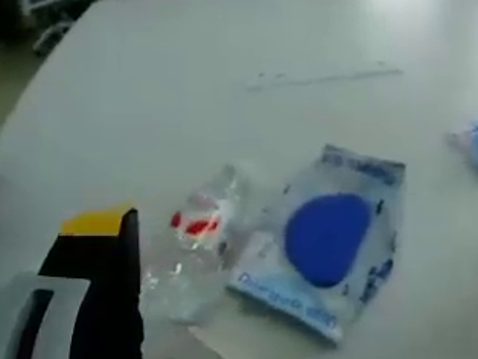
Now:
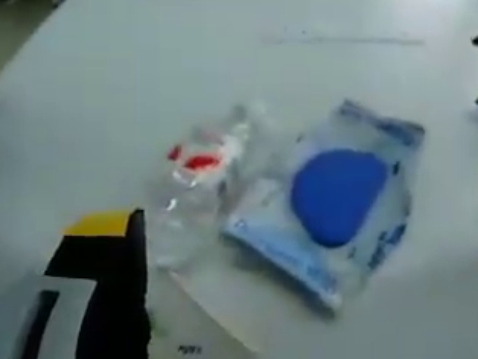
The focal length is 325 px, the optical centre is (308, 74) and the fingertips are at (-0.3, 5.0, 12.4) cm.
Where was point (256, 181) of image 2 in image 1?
[251, 235]
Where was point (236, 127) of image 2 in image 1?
[228, 187]
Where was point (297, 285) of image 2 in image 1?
[300, 325]
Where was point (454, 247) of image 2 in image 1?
[441, 275]
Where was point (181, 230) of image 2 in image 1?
[191, 289]
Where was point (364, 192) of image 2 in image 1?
[352, 233]
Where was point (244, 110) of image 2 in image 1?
[233, 169]
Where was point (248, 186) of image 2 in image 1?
[245, 241]
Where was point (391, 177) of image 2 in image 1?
[376, 216]
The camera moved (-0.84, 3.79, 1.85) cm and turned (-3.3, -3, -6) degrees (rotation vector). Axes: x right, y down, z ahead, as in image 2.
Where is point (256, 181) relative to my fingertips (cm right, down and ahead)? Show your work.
In image 1: (251, 235)
Lens distortion: too large to triangulate
Depth ≈ 26.5 cm
Right of the camera ≈ -4.5 cm
Down from the camera ≈ 9.2 cm
Offset = (right, down, depth) - fingertips = (-4.5, 9.2, 26.5) - (-0.3, 5.0, 12.4) = (-4.2, 4.2, 14.1) cm
Between the fingers? no
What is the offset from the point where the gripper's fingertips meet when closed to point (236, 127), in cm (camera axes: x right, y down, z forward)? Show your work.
In image 1: (228, 187)
Lens distortion: too large to triangulate
Depth ≈ 27.3 cm
Right of the camera ≈ -6.2 cm
Down from the camera ≈ 4.6 cm
Offset = (right, down, depth) - fingertips = (-6.2, 4.6, 27.3) - (-0.3, 5.0, 12.4) = (-5.9, -0.4, 14.9) cm
Between the fingers? no
